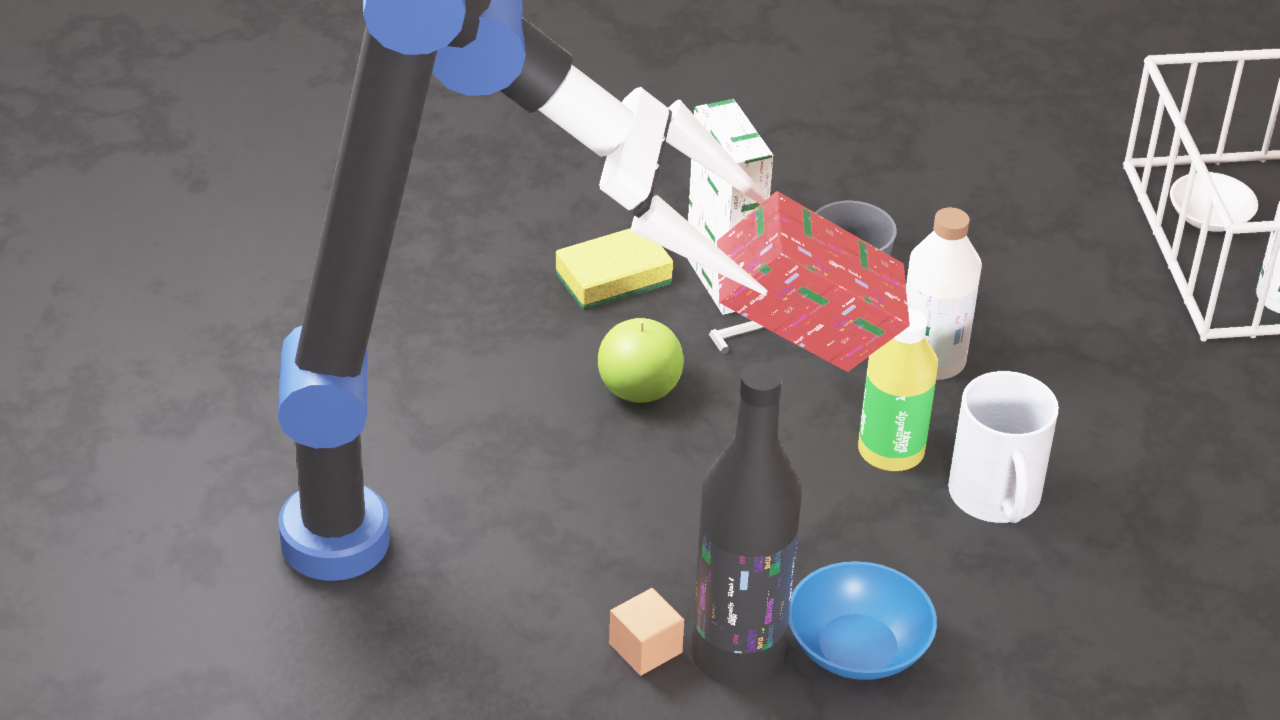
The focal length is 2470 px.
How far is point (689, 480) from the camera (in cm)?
214.7
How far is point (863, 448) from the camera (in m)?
2.17
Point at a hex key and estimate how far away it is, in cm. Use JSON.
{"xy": [731, 333], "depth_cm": 228.4}
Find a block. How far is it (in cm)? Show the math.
Pixel: (646, 631)
Edges: (615, 648), (677, 613)
Size in the image = sqrt((677 - 615)**2 + (648 - 613)**2) = 71 px
Real size ~ 5.9 cm
Distance = focal length * real size / size in the image = 2470 * 5.9 / 71 = 205.3 cm
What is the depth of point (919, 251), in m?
2.19
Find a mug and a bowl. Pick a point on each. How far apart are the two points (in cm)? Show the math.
Mug: at (1002, 446), depth ~ 206.2 cm
Bowl: at (862, 619), depth ~ 202.8 cm
Difference across the image ~ 18.5 cm
Depth difference = 206.2 - 202.8 = 3.4 cm
Straight-line distance = sqrt(difference across the image**2 + depth difference**2) = sqrt(18.5**2 + 3.4**2) = 18.8 cm
